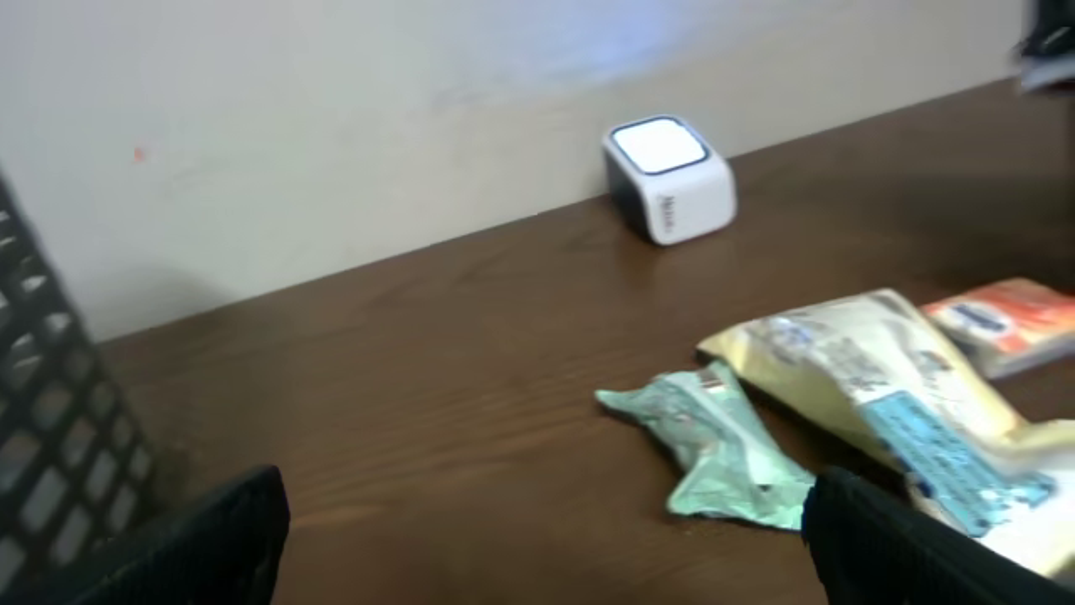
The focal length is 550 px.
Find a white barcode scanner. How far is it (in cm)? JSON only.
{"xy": [669, 177], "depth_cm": 47.7}
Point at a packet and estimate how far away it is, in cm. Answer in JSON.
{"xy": [744, 481], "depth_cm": 25.2}
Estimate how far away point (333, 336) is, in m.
0.47
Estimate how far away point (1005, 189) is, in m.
0.48
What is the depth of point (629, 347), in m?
0.39
